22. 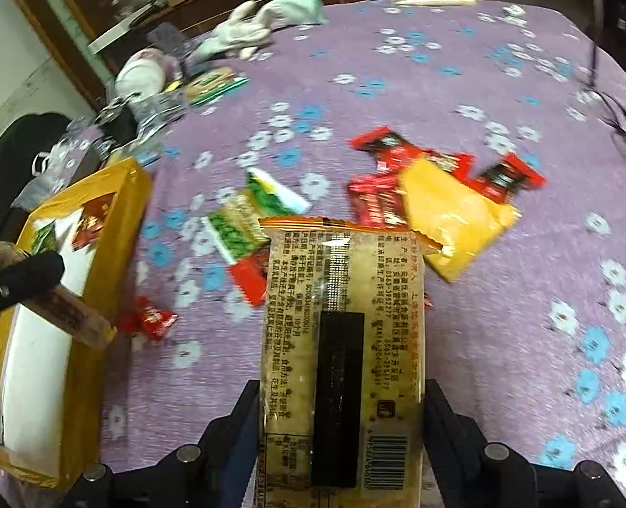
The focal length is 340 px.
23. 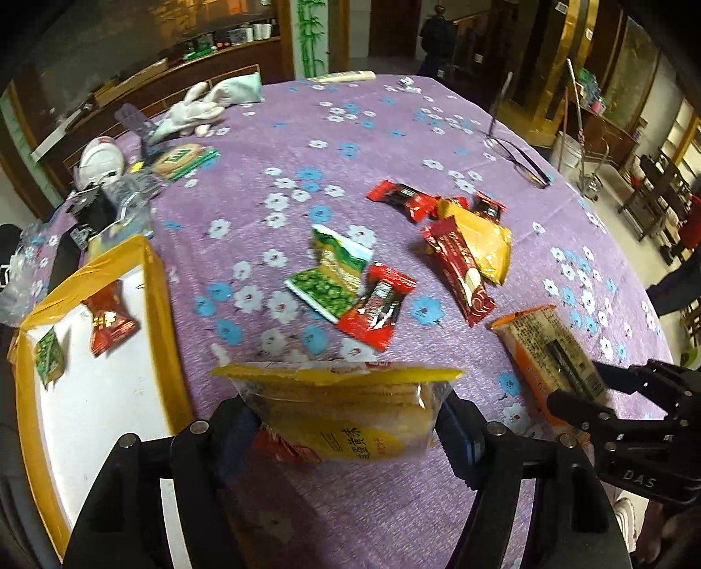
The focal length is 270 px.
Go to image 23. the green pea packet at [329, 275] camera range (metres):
0.18
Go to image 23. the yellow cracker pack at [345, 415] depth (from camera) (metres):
0.08
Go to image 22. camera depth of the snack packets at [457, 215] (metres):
0.18
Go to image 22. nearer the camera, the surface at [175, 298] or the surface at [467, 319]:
surface at [467, 319]
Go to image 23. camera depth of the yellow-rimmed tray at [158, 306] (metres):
0.17
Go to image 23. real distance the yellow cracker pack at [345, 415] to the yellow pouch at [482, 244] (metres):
0.19
